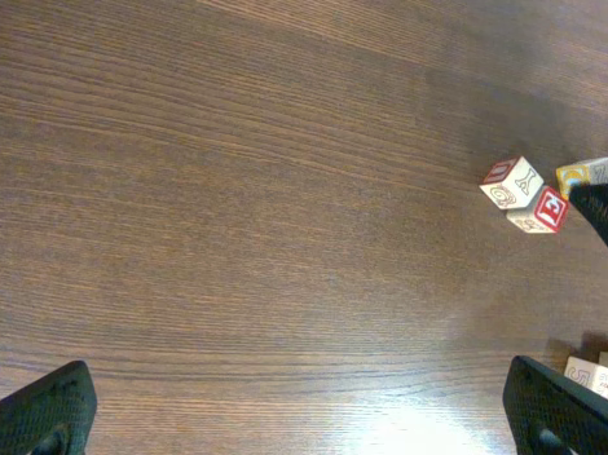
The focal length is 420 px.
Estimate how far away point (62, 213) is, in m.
0.272
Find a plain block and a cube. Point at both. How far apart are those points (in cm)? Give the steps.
Plain block: pixel (593, 372), depth: about 36.3 cm
Cube: pixel (512, 182), depth: about 33.6 cm
Offset in the image plane: about 18.4 cm
Depth offset = 36.3 - 33.6 = 2.7 cm
Total distance = sqrt(offset in the image plane^2 + depth offset^2) = sqrt(18.4^2 + 2.7^2) = 18.6 cm
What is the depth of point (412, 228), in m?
0.344
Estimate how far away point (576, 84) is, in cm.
39.6
